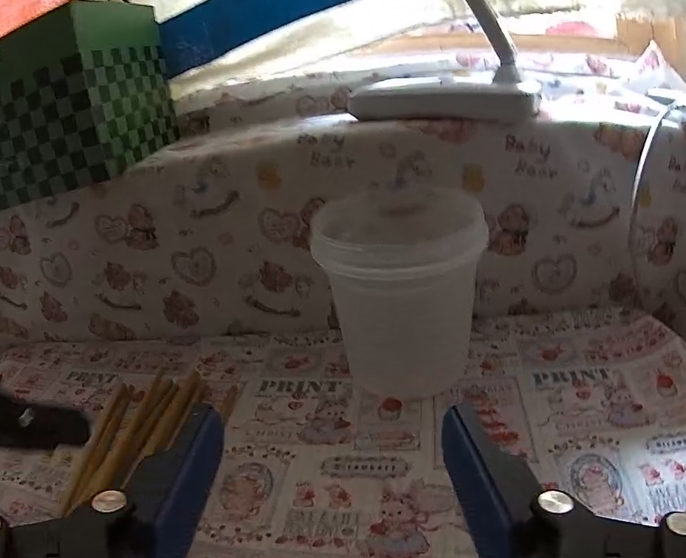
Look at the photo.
For the spot at (112, 284) and the spot at (417, 400), whose distance to the camera is larger? spot at (112, 284)
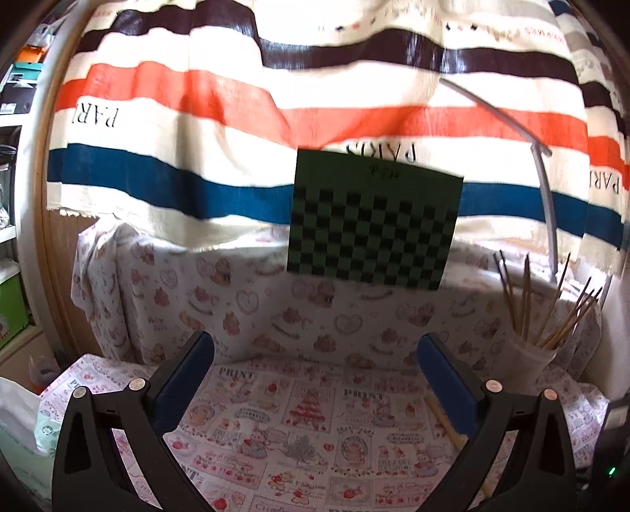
For the spot at (321, 314) and the spot at (251, 441), whose distance to the camera is larger? spot at (321, 314)
